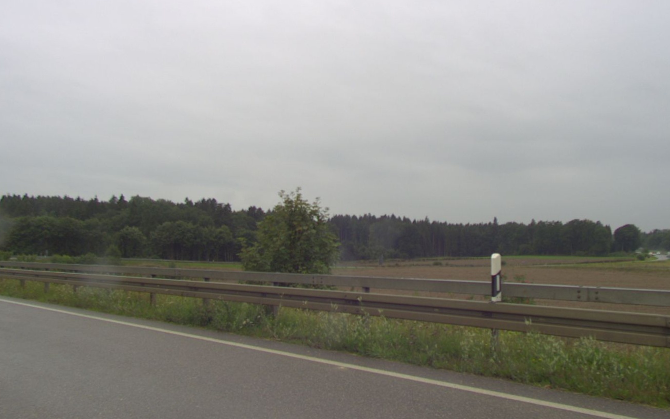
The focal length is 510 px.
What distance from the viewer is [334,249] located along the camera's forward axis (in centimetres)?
1564

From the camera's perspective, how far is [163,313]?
9670 millimetres

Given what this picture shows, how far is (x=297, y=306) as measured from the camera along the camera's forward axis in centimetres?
789

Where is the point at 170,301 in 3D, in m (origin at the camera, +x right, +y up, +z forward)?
(-3.92, -2.12, 12.03)

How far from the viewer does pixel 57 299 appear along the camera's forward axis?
44.0 feet

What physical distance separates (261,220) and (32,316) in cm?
697

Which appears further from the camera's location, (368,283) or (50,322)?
(50,322)

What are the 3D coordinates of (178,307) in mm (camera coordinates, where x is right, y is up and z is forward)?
(-3344, -2033, 10830)

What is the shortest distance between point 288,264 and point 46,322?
6.93 metres

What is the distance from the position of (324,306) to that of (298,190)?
28.0 ft

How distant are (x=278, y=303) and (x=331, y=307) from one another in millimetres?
1156

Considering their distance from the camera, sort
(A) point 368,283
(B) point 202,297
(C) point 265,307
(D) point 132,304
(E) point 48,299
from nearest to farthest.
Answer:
(A) point 368,283, (C) point 265,307, (B) point 202,297, (D) point 132,304, (E) point 48,299

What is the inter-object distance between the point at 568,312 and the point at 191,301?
801 cm

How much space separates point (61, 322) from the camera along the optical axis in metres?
9.81

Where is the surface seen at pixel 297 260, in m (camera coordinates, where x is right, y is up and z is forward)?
(-1.13, -1.47, 15.20)

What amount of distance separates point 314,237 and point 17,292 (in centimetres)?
909

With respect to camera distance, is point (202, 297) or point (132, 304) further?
point (132, 304)

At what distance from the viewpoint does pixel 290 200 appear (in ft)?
52.1

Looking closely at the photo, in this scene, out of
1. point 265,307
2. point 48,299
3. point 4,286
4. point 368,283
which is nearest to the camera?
point 368,283

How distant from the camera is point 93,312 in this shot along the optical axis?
37.0ft

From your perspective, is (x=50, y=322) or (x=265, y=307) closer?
(x=265, y=307)

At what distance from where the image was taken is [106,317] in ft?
34.2

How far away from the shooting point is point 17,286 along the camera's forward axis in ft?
51.4
